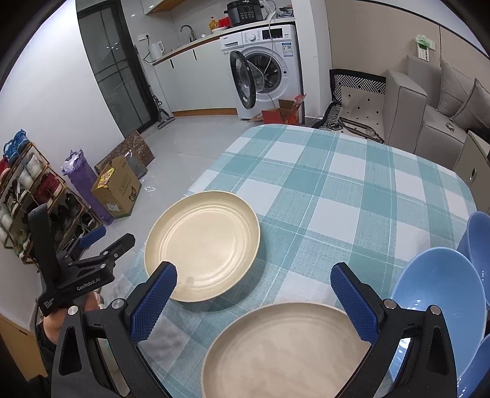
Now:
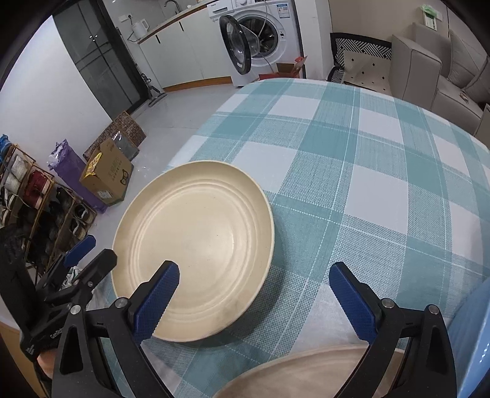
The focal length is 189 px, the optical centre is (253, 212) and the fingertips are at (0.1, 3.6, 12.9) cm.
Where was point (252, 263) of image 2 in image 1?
[245, 256]
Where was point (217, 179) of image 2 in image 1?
[226, 204]
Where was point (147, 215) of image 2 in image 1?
[173, 225]
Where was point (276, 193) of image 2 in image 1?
[264, 215]
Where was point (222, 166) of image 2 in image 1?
[229, 195]
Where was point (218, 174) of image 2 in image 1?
[226, 200]
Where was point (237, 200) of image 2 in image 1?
[238, 218]
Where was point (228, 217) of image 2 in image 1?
[232, 228]
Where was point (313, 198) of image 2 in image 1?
[288, 219]
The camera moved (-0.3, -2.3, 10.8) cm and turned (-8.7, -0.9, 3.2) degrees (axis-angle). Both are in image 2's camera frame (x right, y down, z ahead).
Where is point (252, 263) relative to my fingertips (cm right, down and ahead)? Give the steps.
In image 1: (245, 256)
Lens distortion: small
Corrected for the turn = (245, 256) rotated by (8.7, 0.9, -3.2) degrees = (250, 227)
Shift in y = 227 - 263 = -36 px
Pixels from centre = 227 - 212 = 15 px
Depth = (focal length * move down - pixels from centre * move ahead) / shift = (189 * (-2.3) - 15 * 10.8) / (-36) = (-434.7 - 162) / (-36) = -596.7 / (-36) = 16.6 cm
Right of the camera ~ -0.1 cm
Down from the camera ~ 4.7 cm
Offset = (right, down, depth) - fingertips = (-0.1, 4.7, 16.6) - (0.1, 3.6, 12.9) = (-0.2, 1.1, 3.7) cm
Between the fingers? no
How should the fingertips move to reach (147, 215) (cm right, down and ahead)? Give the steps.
In image 1: (173, 225)
Lens distortion: too large to triangulate
Depth ~ 21.8 cm
Right of the camera ~ -13.8 cm
Down from the camera ~ 0.5 cm
Offset = (right, down, depth) - fingertips = (-13.8, 0.5, 21.8) - (0.1, 3.6, 12.9) = (-13.9, -3.1, 8.9) cm
Between the fingers? no
